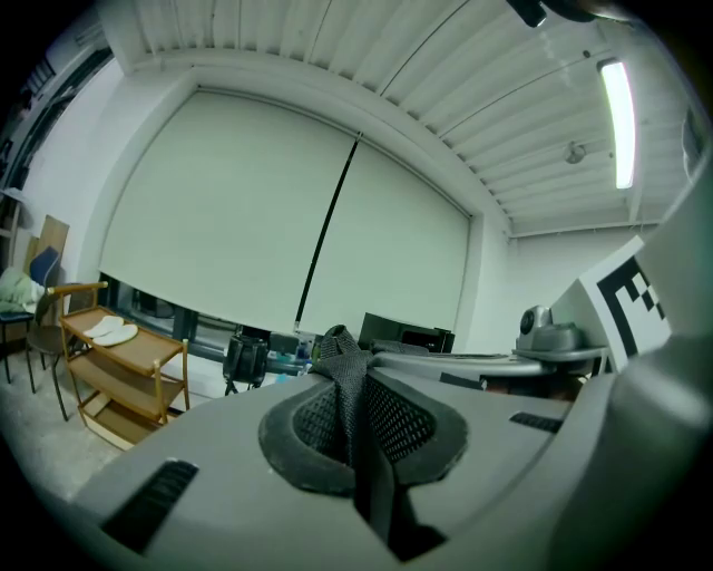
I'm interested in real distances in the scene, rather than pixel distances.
Going straight from the point at 223,313 to the point at 506,286 covers 11.1 ft.
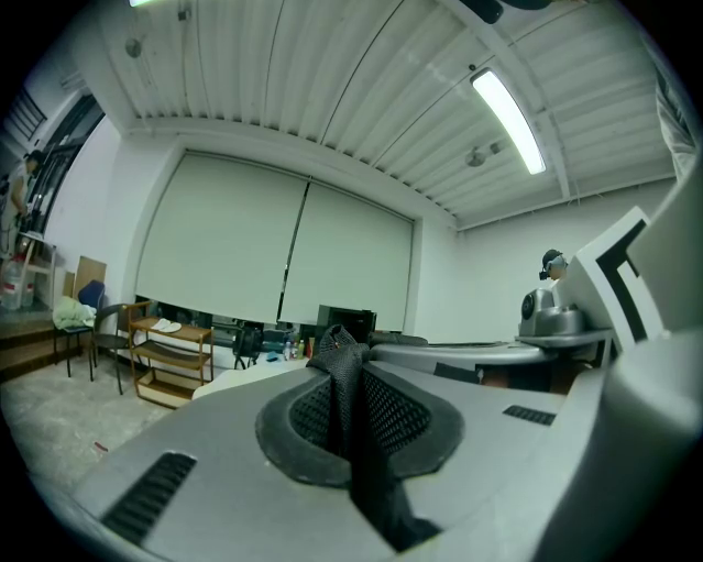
Going straight from the point at 316,299 to the point at 393,281 covers 3.7 ft.
